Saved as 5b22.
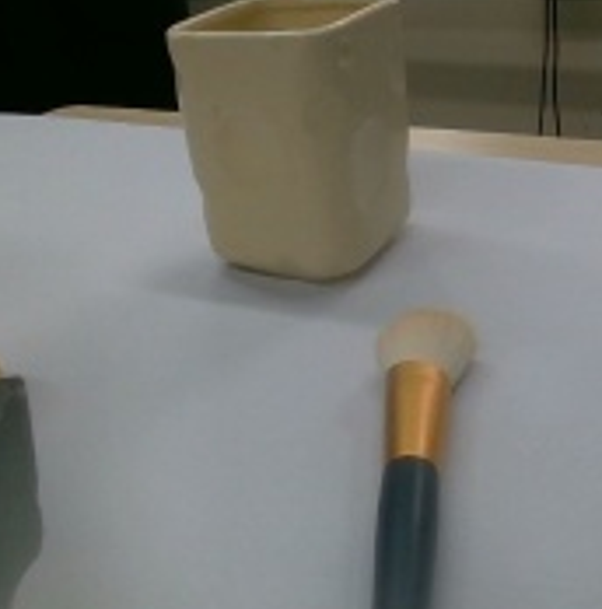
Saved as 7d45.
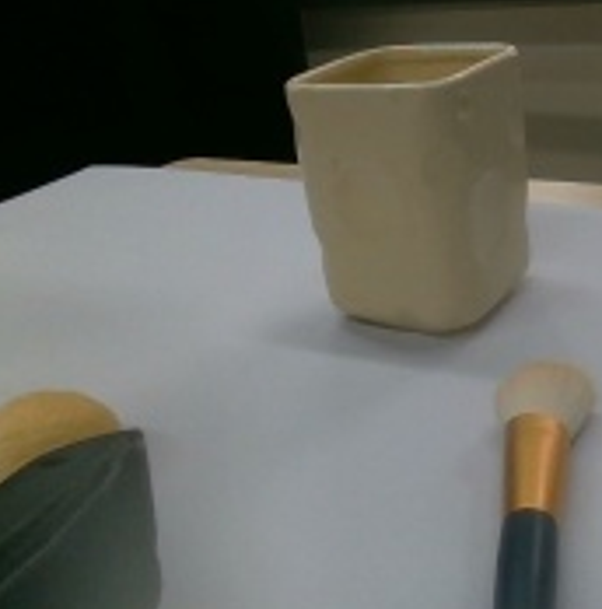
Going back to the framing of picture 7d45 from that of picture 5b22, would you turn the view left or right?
left
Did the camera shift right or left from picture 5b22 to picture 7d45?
left
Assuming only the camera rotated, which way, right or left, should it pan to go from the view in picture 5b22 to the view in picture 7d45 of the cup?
left
